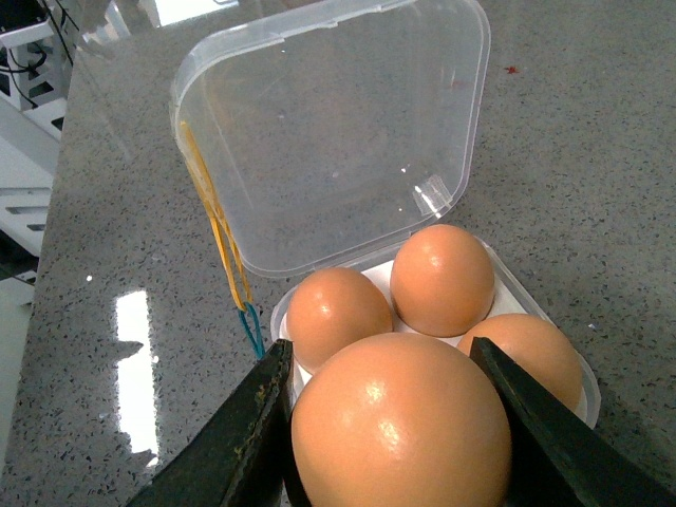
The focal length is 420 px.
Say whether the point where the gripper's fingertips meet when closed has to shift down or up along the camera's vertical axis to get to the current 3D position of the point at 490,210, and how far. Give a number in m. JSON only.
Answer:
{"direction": "up", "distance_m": 0.052}

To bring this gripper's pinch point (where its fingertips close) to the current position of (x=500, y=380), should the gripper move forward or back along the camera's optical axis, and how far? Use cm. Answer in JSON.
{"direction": "back", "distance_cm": 1.9}

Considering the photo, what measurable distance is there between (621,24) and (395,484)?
47.7 cm

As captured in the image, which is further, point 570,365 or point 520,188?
point 520,188

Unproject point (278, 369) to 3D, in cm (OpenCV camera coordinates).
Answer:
(-1.2, 2.2, 8.4)

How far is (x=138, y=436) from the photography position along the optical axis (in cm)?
19.1

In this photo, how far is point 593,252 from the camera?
0.733ft

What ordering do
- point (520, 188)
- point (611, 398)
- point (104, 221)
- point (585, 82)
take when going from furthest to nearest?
point (585, 82)
point (104, 221)
point (520, 188)
point (611, 398)

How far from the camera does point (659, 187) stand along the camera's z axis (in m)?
0.247

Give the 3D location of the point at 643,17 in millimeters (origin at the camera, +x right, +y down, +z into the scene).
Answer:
(283, -224, 387)

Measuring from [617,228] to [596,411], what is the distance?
0.131 metres

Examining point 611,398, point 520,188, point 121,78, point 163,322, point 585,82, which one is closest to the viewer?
point 611,398

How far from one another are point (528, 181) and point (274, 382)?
241 millimetres

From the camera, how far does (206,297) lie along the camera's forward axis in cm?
23.8

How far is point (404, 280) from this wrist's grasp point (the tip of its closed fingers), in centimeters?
6.8

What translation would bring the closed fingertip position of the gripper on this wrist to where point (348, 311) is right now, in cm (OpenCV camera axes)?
(-0.5, -0.4, 4.9)

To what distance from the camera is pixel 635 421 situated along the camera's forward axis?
0.168 metres

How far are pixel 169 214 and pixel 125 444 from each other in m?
0.153

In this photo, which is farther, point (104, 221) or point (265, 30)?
point (104, 221)

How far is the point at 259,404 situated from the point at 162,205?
25.5 cm

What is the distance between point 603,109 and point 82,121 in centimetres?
44.4

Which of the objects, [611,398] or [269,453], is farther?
[611,398]

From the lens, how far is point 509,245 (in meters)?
0.235

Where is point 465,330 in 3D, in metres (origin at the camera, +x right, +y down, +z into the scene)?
(0.049, 0.028, 0.163)

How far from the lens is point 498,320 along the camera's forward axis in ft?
0.450

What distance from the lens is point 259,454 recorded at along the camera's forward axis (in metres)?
0.069

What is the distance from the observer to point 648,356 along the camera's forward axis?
184 millimetres
